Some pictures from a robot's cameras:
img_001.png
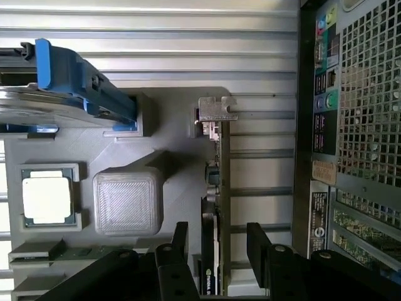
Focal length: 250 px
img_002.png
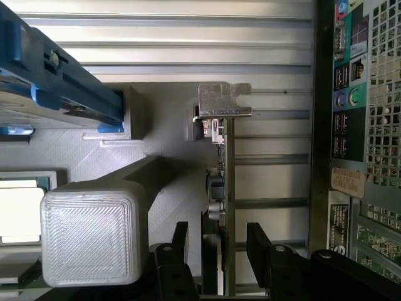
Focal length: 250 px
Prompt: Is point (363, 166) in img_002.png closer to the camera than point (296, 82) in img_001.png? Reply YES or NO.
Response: YES

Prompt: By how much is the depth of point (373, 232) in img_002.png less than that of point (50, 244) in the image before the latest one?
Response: 53 millimetres

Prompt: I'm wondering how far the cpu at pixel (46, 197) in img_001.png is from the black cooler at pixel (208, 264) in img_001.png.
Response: approx. 159 millimetres

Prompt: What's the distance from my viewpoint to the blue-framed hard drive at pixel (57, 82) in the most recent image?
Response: approx. 83 millimetres

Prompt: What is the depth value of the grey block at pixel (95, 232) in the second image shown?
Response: approx. 69 millimetres

